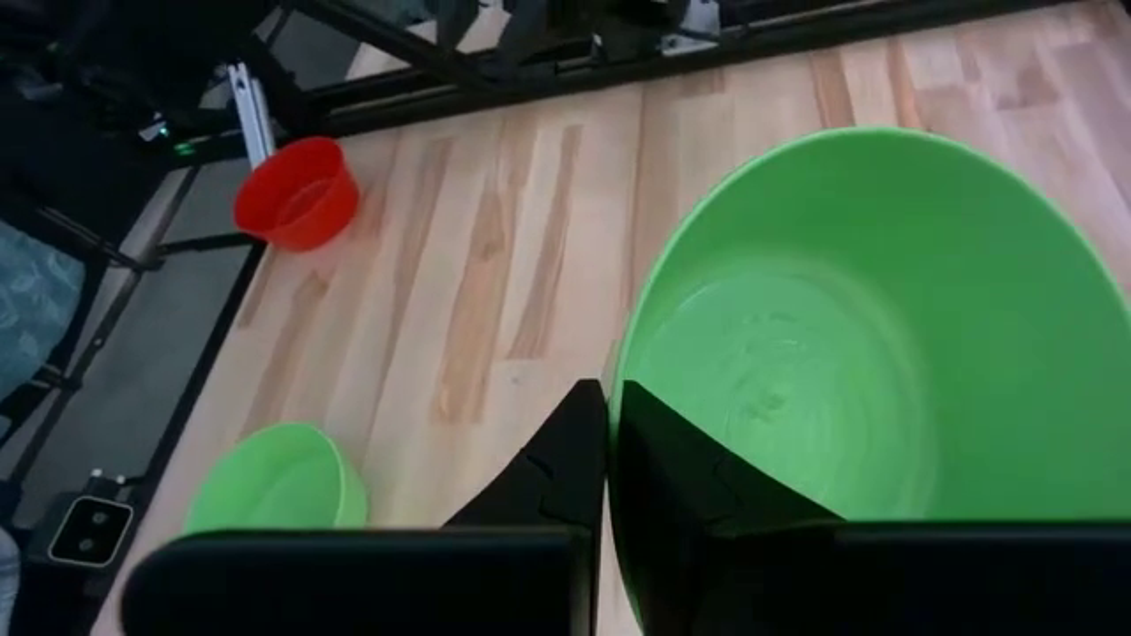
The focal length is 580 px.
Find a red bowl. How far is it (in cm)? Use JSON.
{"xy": [276, 188], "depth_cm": 57.1}
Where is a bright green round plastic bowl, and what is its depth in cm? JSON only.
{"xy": [285, 484], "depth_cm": 41.1}
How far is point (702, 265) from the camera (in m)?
0.14
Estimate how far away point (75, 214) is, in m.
2.07
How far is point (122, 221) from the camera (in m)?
2.23
